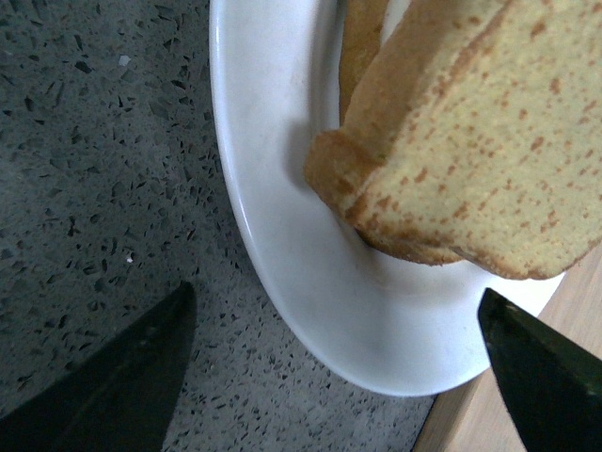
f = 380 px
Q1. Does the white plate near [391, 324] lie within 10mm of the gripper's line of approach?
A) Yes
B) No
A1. B

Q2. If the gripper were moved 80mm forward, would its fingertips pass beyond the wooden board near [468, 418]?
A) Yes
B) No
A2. A

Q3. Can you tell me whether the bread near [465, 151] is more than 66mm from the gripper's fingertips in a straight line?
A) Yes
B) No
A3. B

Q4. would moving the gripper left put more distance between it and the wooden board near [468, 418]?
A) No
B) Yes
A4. B

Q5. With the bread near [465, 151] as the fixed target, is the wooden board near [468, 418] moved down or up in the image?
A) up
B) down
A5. A

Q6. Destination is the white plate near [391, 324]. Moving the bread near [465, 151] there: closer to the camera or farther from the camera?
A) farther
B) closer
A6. A

